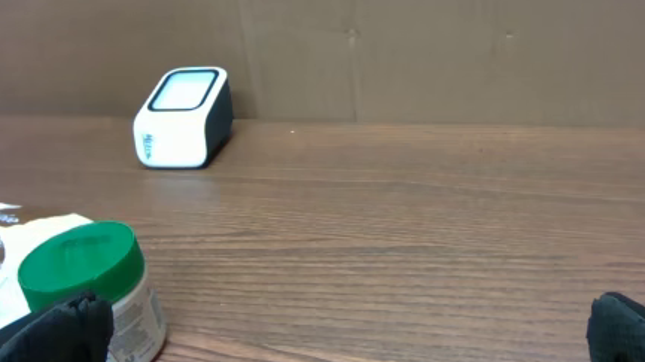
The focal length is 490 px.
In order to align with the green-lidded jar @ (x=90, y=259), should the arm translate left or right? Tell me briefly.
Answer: To grasp the green-lidded jar @ (x=90, y=259), the jaws have to slide left.
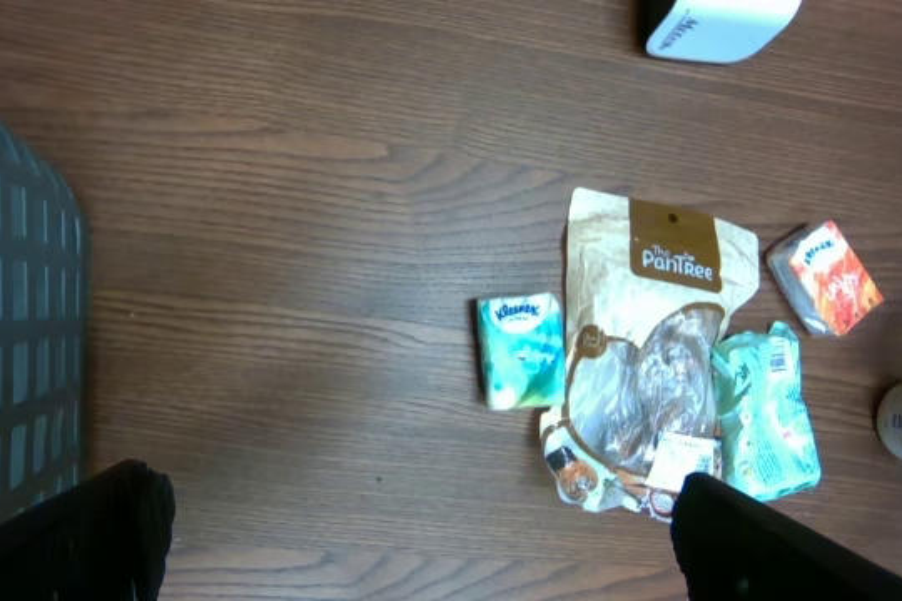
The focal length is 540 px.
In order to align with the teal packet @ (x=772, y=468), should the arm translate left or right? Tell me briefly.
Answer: To grasp the teal packet @ (x=772, y=468), the jaws have to slide right.
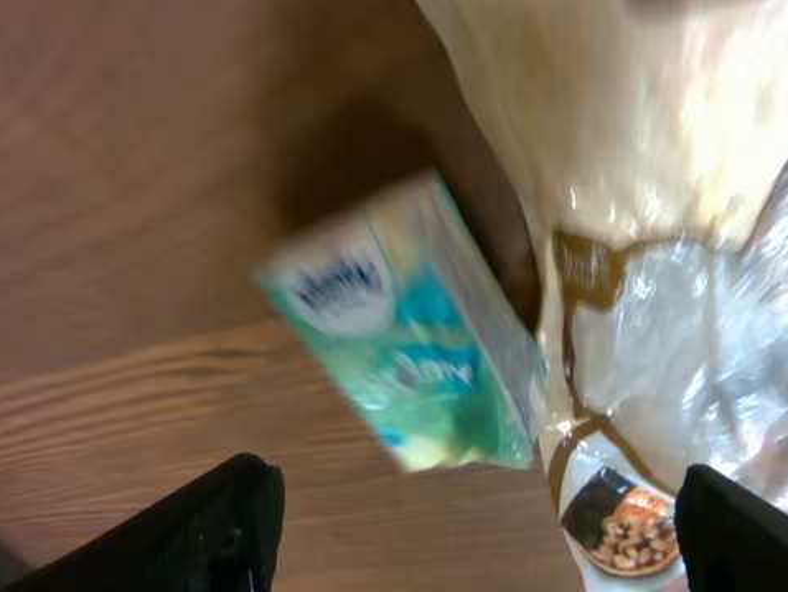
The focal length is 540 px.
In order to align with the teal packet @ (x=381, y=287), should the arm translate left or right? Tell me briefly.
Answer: To grasp the teal packet @ (x=381, y=287), the jaws have to slide left.
